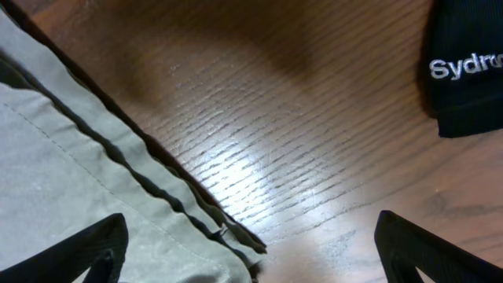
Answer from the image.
Tell me the sideways offset of the grey garment at (28, 57) relative to the end effector.
A. left: 103 millimeters
B. right: 103 millimeters
Answer: A. left: 103 millimeters
Q: lateral offset of the black garment at (464, 64) from the end effector's fingertips.
A. right: 103 millimeters
B. left: 103 millimeters
Answer: A. right: 103 millimeters
Does the robot need to move its hand up or down, as its camera sees things, to point at the black garment at (464, 64)?
A. up
B. down
Answer: A. up
Looking at this photo, what's the depth of the black garment at (464, 64)?
A. 26 millimeters
B. 121 millimeters
C. 43 millimeters
D. 72 millimeters
Answer: B. 121 millimeters
remaining TCP advance to the grey garment at (28, 57)?
A. 51 millimeters
B. 33 millimeters
Answer: A. 51 millimeters
